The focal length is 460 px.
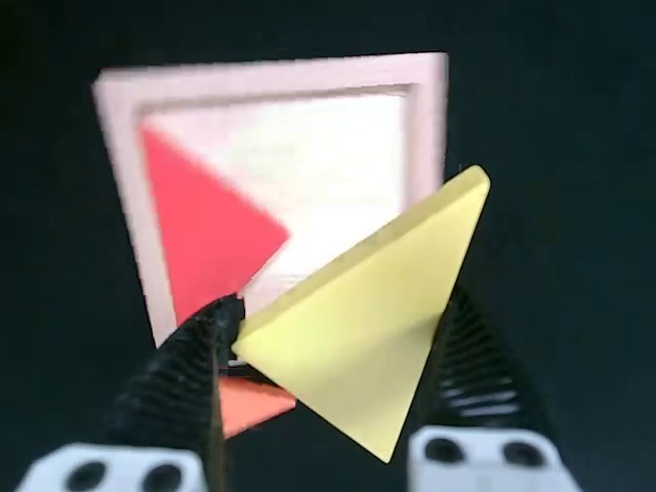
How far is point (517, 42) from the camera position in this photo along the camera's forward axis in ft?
0.613

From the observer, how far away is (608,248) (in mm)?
232

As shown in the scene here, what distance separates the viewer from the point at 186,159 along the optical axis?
0.563 ft

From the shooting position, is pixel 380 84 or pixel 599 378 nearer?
pixel 380 84

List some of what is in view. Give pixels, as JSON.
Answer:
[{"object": "yellow triangle", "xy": [359, 328]}]

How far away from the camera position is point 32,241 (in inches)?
6.95

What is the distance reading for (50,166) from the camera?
16.8 cm

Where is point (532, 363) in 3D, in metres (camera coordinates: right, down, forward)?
(0.112, 0.066, 0.249)

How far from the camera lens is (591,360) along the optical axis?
257 millimetres

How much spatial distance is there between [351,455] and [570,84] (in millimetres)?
207

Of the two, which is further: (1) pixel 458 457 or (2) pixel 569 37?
(2) pixel 569 37

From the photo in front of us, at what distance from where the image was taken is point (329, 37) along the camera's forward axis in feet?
0.564

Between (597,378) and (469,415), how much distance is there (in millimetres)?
224

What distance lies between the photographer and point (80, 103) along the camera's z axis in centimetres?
16.3

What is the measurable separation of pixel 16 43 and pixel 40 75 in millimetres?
12

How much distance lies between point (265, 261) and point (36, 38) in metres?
0.111

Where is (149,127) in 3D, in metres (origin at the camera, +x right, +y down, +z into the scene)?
(-0.061, -0.039, 0.165)

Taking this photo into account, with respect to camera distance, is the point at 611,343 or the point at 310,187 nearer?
the point at 310,187
